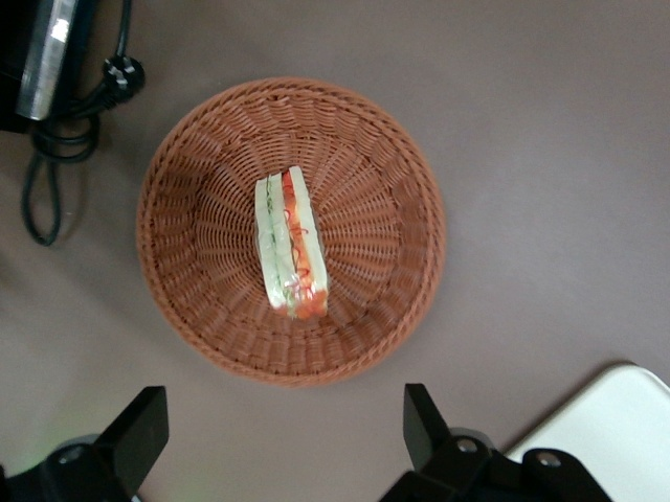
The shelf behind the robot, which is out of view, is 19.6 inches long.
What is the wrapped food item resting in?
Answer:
a round wicker basket
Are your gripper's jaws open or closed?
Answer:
open
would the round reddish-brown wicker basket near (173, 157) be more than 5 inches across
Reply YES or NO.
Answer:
YES
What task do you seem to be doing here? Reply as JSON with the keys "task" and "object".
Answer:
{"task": "picking up or placing", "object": "sandwich"}
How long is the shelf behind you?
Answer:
The shelf behind me is 19.6 inches long.
